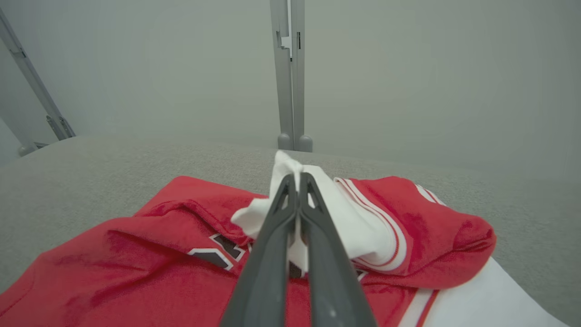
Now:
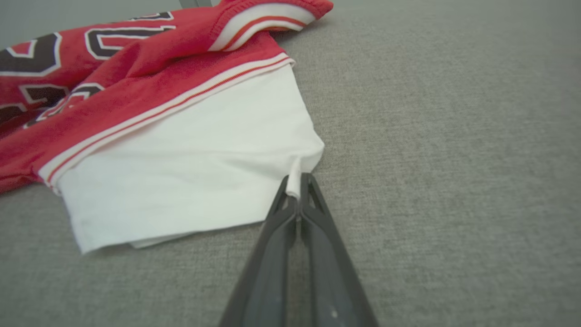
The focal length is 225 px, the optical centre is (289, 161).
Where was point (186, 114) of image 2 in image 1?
out of view
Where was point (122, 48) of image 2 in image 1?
hidden
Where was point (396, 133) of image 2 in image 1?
out of view
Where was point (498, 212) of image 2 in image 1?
out of view
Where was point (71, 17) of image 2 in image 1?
[186, 94]
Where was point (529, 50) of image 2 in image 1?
out of view
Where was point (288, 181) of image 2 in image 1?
moved
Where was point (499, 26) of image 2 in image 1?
out of view
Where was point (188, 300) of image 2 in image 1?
out of view
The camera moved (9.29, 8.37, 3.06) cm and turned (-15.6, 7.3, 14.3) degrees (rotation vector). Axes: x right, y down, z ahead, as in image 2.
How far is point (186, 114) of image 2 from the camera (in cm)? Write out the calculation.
Match in image 1: out of view, so can't triangulate
Depth by eye ≈ 13.5 cm
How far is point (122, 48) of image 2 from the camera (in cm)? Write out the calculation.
Match in image 1: hidden, so can't triangulate
Depth by eye ≈ 14.4 cm
